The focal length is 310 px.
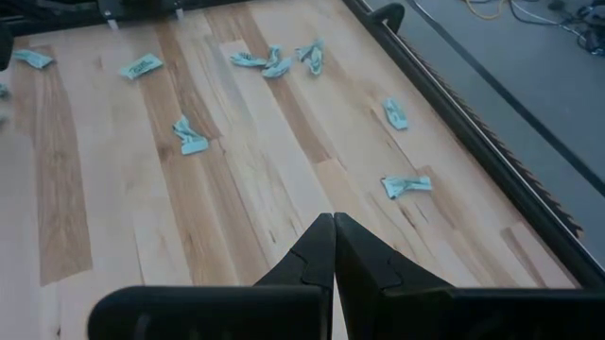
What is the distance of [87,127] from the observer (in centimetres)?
39.2

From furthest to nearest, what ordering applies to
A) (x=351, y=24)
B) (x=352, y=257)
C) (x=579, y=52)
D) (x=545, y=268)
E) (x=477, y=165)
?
(x=579, y=52) > (x=351, y=24) > (x=477, y=165) > (x=545, y=268) > (x=352, y=257)

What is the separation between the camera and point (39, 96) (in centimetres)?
40.9

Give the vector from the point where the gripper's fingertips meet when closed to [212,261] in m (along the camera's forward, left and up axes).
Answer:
(0.216, 0.108, -0.077)

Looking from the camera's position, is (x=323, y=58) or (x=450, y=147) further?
(x=323, y=58)

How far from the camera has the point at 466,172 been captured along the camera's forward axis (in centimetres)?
41.9

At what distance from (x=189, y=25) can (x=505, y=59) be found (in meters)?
2.33

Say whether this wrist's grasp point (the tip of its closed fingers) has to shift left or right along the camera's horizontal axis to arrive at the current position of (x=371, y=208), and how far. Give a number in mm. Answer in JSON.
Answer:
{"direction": "right", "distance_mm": 72}

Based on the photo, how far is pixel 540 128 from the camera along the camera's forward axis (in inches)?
70.59

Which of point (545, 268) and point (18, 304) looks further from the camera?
point (545, 268)

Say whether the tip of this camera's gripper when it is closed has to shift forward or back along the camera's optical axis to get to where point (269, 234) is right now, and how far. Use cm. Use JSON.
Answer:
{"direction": "forward", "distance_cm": 23.7}

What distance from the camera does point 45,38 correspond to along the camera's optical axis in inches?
18.38

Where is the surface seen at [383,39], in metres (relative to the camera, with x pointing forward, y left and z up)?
(0.540, -0.141, 0.235)

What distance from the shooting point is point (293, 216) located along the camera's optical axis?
36.0 cm

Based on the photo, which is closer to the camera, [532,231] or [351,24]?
[532,231]

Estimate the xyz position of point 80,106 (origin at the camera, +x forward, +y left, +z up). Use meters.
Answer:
(0.408, 0.301, 0.088)

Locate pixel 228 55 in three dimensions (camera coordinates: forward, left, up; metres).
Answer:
(0.490, 0.122, 0.188)

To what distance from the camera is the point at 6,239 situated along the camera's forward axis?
314 millimetres

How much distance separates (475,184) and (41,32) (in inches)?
26.95

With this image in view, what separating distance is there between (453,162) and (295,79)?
26.3cm

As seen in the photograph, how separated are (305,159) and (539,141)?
75.12 inches

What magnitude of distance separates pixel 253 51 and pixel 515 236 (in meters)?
0.46

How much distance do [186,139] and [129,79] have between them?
0.14m

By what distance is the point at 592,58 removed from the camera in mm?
2213

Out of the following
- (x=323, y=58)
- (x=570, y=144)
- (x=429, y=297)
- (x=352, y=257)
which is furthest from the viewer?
(x=570, y=144)

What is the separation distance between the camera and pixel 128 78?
44.3 cm

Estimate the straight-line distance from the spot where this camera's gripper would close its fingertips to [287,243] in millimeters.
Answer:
244
